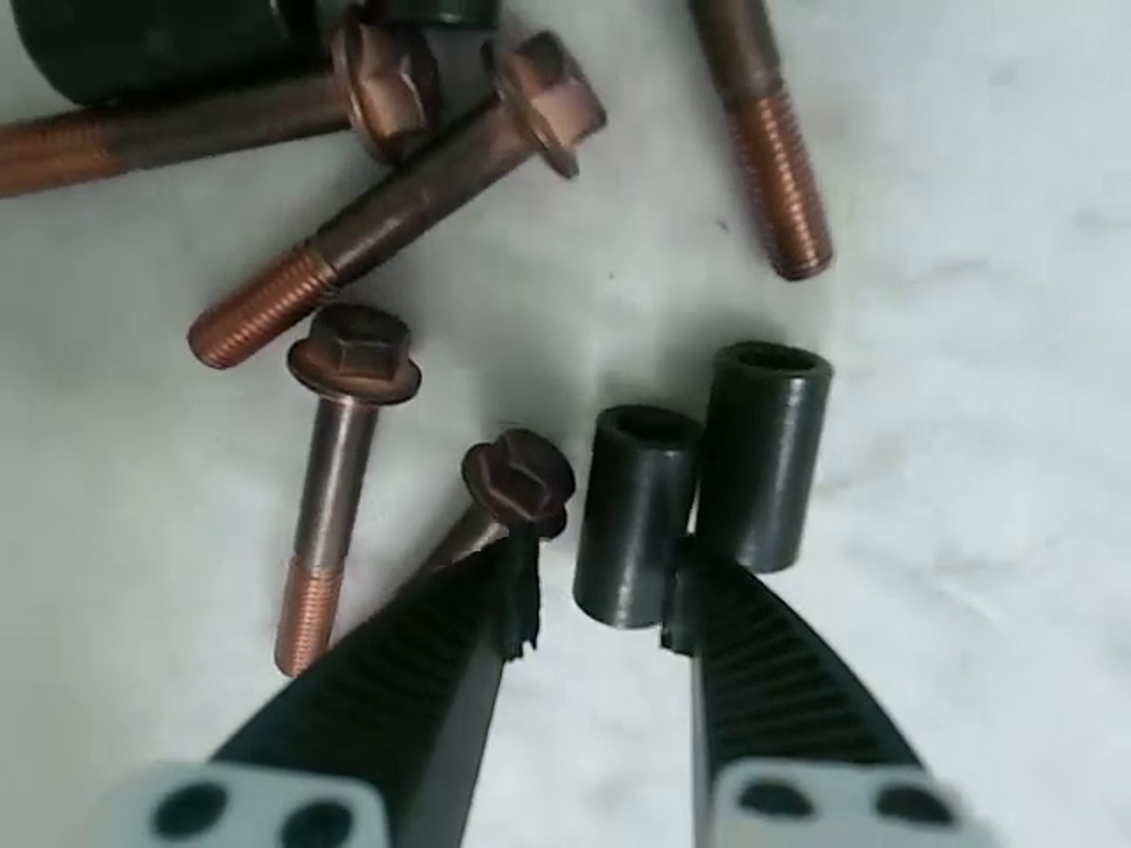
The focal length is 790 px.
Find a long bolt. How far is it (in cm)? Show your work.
Location: (175, 133)
Endpoints: (69, 113), (437, 79)
Apparent span = sqrt((437 - 69)^2 + (113 - 79)^2) = 370 px
True span ≈ 5.4 cm
Depth = focal length * true span / apparent span = 790 * 5.4 / 370 = 11.5 cm
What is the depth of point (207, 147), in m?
0.114
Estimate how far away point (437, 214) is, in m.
0.114
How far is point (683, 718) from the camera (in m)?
0.164
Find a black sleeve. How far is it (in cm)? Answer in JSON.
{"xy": [144, 45], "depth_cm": 10.4}
